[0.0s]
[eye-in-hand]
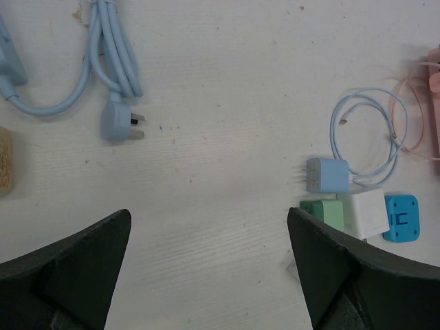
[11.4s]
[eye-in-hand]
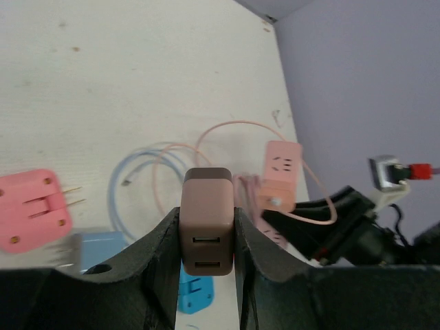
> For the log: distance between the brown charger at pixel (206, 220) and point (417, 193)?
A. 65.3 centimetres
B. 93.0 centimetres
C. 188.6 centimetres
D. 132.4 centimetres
A
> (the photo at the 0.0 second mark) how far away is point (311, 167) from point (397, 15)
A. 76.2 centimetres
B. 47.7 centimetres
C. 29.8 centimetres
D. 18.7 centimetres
C
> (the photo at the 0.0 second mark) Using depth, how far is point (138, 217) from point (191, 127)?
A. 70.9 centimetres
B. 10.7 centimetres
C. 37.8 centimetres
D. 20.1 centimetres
B
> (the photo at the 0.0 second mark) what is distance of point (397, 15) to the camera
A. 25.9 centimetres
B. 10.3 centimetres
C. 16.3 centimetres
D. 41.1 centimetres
D
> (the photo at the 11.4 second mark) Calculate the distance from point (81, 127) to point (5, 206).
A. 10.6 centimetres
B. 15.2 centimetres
A
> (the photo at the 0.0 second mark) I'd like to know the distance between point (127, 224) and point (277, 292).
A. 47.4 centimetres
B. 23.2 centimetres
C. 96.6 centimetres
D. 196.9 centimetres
B
